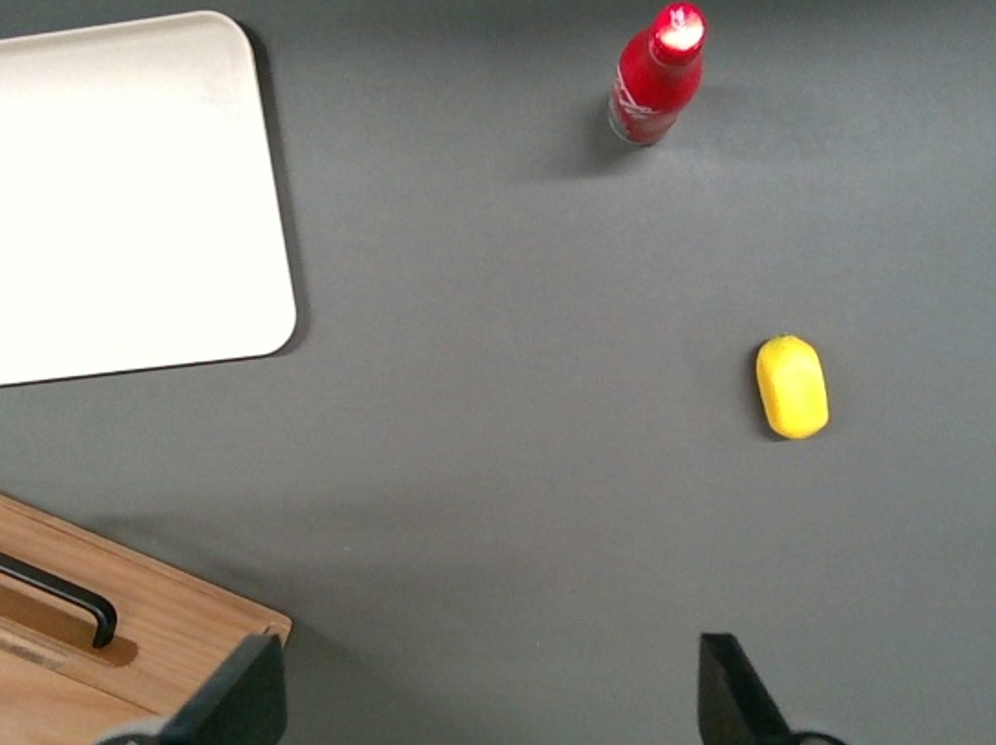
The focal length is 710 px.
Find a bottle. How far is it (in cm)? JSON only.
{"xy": [658, 68], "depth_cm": 41.1}
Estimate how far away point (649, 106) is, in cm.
44.8
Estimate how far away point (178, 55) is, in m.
0.535
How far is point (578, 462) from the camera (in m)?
0.586
